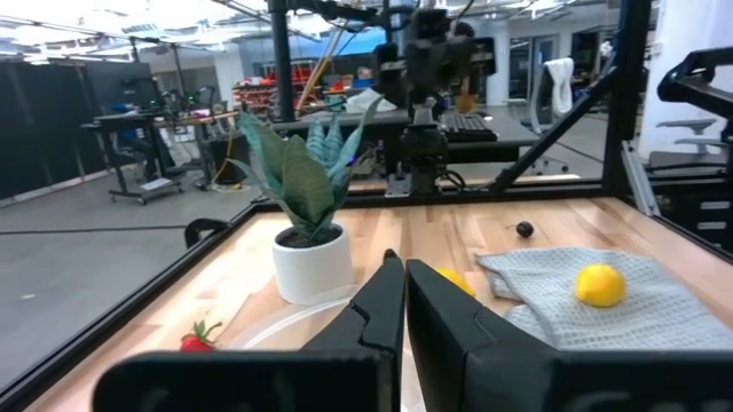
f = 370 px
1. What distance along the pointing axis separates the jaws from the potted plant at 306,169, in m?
0.273 m
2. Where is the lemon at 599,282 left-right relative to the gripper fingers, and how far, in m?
0.215 m to the right
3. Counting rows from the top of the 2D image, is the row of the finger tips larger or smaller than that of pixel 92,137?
larger
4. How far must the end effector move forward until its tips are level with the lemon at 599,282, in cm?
22.0 cm
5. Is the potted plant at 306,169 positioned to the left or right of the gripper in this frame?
left
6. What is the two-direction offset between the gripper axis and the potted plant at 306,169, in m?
0.076 m to the left and 0.035 m down
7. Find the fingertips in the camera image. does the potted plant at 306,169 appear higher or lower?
higher
